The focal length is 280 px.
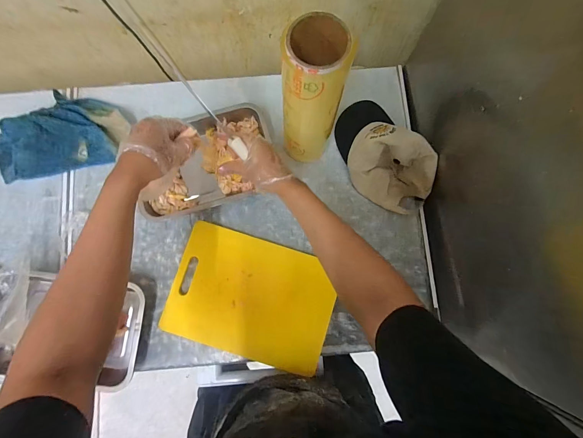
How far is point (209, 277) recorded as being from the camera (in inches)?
24.40

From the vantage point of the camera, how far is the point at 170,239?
25.32 inches

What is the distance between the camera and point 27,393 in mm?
266

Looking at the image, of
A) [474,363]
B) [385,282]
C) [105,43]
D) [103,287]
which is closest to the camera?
[474,363]

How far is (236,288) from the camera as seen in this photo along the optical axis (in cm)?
61.7

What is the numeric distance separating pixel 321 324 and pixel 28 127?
789 mm

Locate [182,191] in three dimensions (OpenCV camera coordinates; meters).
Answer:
(-0.250, -0.062, 0.651)

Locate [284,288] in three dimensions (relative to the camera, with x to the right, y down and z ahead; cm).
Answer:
(-1.6, 14.8, 60.8)

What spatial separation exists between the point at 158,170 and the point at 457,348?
0.42 meters

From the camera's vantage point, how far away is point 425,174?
0.61m

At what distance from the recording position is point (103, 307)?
1.074 feet

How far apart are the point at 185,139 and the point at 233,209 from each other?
0.25 metres

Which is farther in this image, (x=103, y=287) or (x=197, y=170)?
(x=197, y=170)

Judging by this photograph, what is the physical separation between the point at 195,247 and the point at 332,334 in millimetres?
356

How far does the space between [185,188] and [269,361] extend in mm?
426

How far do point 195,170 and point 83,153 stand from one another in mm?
259

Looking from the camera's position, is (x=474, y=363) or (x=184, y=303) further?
(x=184, y=303)

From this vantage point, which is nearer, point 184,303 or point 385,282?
point 385,282

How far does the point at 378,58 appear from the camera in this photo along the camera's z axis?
912 mm

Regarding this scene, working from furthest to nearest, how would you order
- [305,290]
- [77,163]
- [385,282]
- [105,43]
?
[105,43]
[77,163]
[305,290]
[385,282]

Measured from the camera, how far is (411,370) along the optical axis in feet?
1.09

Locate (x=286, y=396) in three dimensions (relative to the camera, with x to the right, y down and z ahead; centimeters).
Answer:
(-0.9, 29.4, 47.2)

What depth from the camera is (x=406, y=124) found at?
68.0 centimetres
